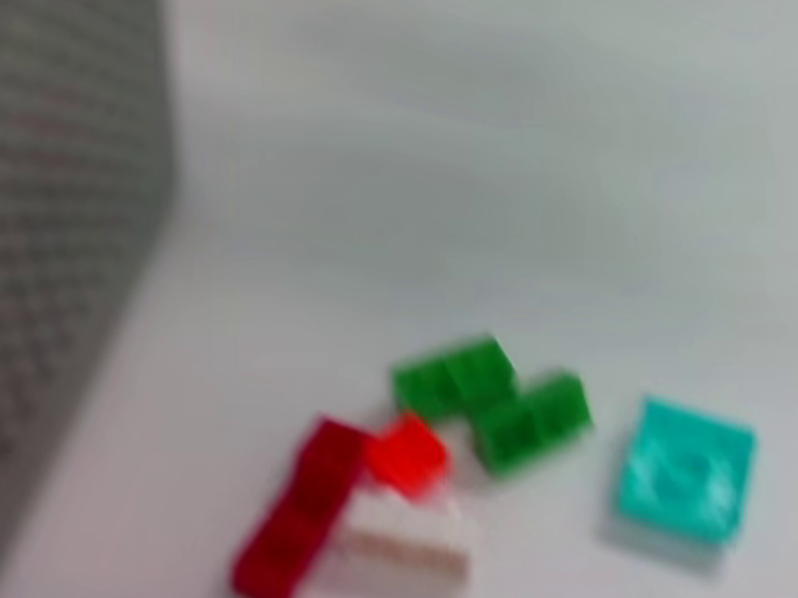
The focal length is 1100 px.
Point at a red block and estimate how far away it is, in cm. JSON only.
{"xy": [408, 458], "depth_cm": 28.3}
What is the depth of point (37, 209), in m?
0.243
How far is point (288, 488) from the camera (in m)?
0.276
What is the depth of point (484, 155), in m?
0.386
